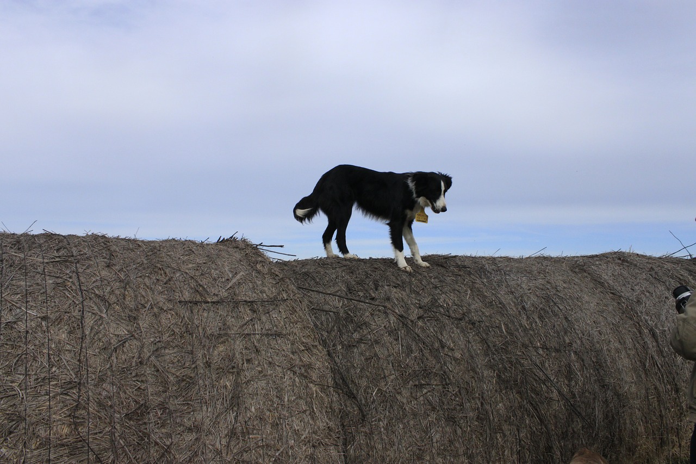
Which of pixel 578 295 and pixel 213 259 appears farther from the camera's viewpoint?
pixel 578 295

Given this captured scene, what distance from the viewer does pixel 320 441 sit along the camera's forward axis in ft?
13.7

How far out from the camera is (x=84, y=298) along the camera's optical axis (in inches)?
154

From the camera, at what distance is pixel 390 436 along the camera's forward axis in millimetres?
4520

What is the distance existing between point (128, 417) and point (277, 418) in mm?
949

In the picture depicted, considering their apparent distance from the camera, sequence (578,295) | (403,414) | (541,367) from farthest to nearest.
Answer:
(578,295), (541,367), (403,414)

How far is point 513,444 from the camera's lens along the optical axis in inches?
198

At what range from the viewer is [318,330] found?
4758 millimetres

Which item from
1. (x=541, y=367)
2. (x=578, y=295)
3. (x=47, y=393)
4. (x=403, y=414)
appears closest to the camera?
(x=47, y=393)

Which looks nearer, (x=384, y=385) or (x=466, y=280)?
(x=384, y=385)

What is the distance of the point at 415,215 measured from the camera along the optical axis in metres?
6.59

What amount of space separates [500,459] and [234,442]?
90.2 inches

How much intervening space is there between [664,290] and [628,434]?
2138 mm

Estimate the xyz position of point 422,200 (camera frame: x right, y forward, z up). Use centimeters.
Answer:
(80, 650, 33)

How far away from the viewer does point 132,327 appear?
154 inches

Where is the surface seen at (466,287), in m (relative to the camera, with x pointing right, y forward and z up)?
(1.13, 5.83, -0.53)

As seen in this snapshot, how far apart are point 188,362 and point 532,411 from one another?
296cm

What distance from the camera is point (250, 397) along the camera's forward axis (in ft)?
13.2

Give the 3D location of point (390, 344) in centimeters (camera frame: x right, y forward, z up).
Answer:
(34, 491, -91)

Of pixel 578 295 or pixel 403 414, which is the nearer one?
pixel 403 414

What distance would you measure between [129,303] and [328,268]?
1.94 m

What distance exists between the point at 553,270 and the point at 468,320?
1.89 m

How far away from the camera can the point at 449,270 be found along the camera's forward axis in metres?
6.11
